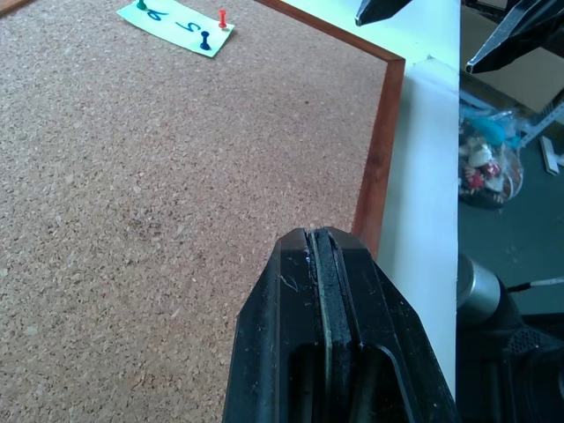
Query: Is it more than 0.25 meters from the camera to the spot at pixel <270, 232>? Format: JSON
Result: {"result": false}
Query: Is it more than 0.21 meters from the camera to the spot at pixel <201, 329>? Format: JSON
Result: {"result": false}
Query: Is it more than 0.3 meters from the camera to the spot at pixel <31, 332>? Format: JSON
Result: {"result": false}
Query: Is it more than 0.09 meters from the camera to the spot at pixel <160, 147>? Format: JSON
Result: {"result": true}
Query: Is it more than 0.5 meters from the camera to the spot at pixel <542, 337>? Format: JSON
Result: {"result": false}
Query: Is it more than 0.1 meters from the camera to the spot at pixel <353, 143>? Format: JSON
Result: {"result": true}
